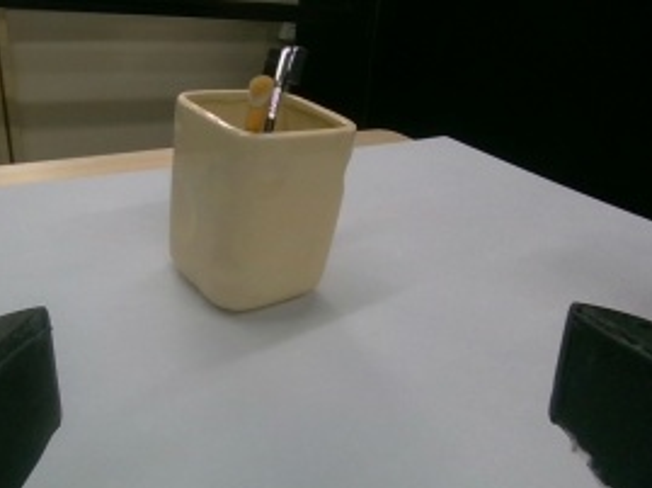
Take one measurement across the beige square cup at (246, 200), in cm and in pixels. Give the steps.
True size: about 9.9 cm
Edges: (170, 196), (340, 205)
Size in pixels = sqrt((340 - 170)^2 + (205 - 196)^2) = 170 px
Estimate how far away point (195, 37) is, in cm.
159.7
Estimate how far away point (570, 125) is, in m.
1.050
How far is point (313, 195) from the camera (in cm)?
28.5
